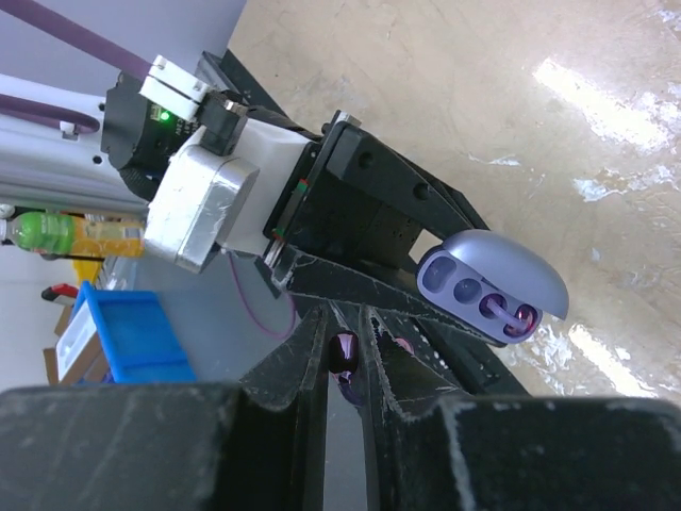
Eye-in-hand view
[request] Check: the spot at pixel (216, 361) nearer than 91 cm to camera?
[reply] yes
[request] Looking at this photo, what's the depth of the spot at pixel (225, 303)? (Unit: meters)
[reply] ~0.59 m
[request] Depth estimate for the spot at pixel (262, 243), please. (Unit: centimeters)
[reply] ~20 cm
